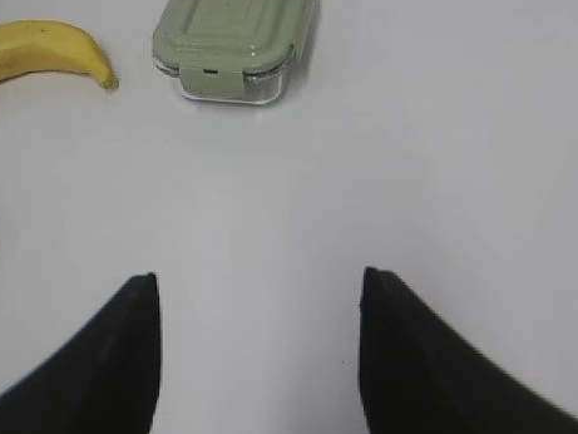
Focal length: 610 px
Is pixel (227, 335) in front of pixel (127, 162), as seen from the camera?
Yes

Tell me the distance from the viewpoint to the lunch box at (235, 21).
Looks like 0.430 metres.

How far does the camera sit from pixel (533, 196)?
Depth: 0.403 metres.

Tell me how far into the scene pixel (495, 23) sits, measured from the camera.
Close to 0.492 metres.

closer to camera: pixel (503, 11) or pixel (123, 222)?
Pixel (123, 222) sits closer.

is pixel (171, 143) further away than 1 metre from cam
No

